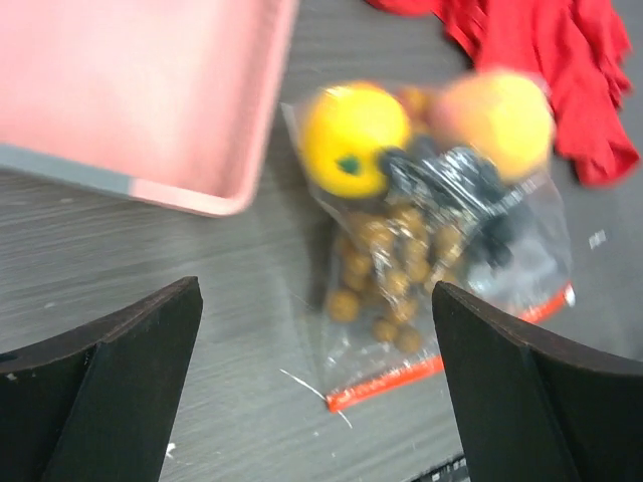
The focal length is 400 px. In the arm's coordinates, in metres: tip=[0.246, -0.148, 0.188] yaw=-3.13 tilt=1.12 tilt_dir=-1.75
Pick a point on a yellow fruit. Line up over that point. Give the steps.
Yellow fruit: at (354, 119)
Spot straight below the gripper: (239, 304)
Error right in the picture ≈ 0.048 m
Error up in the picture ≈ 0.112 m
Picture right, in the arm's axes = (cos(yaw), sin(yaw)) = (cos(-3.13), sin(-3.13)) = (-1.000, -0.012)
Picture up, in the arm's axes = (-sin(yaw), cos(yaw)) = (0.012, -1.000)
Move = error right * picture right + error up * picture up = 0.048 * (-1.000, -0.012) + 0.112 * (0.012, -1.000) = (-0.047, -0.113) m
Target = tip + move = (0.246, -0.148) + (-0.047, -0.113) = (0.199, -0.261) m
Distance to move = sqrt((-0.047)^2 + (-0.113)^2) = 0.122 m
Lined up already (within 0.02 m)? 0.122 >= 0.02, so no
